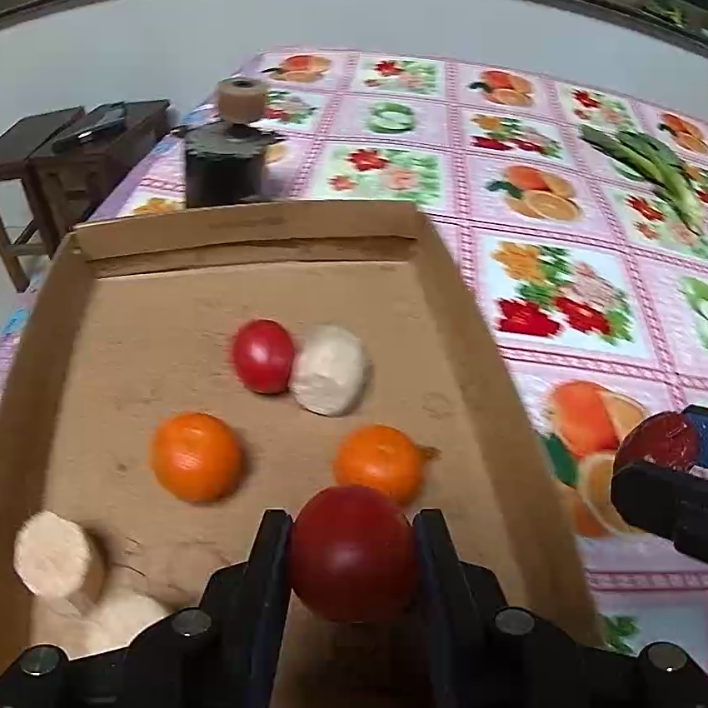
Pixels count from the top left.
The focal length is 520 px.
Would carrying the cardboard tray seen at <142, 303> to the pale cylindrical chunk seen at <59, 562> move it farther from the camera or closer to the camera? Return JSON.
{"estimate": "closer"}
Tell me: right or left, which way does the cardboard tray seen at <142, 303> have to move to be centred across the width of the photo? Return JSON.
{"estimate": "right"}
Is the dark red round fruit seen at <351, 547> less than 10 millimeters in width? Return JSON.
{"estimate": false}
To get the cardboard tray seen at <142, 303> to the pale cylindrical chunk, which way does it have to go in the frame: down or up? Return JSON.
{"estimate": "down"}
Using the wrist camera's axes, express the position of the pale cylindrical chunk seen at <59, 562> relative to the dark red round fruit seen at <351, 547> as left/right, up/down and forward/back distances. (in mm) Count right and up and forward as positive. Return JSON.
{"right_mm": -102, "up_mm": -27, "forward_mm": 49}
